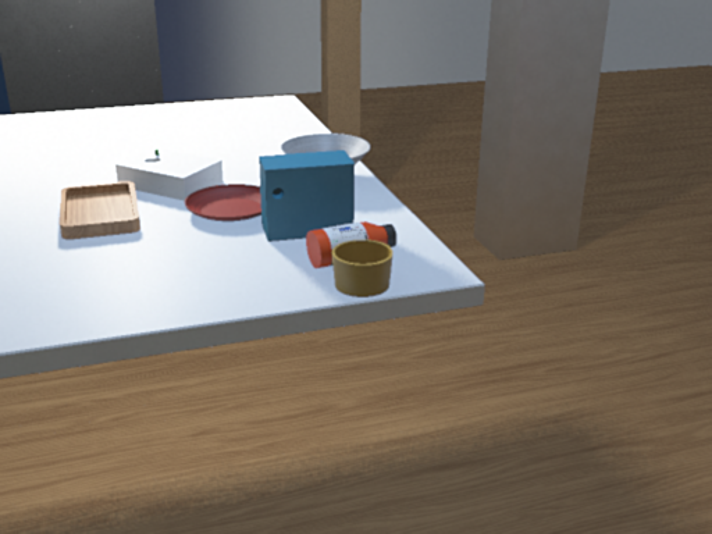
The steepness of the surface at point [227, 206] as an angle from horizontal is 0°.
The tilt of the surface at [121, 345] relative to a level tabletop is 89°.
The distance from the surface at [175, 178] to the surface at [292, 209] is 23 centimetres.
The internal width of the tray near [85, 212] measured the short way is 9 centimetres.
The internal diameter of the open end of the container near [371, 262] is 6 centimetres.
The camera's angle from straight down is 64°.
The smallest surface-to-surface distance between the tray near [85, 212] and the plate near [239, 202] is 6 centimetres.
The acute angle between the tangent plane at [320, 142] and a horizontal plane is 51°.
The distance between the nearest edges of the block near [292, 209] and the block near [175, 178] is 15 centimetres.
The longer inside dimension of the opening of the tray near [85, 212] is 14 centimetres.
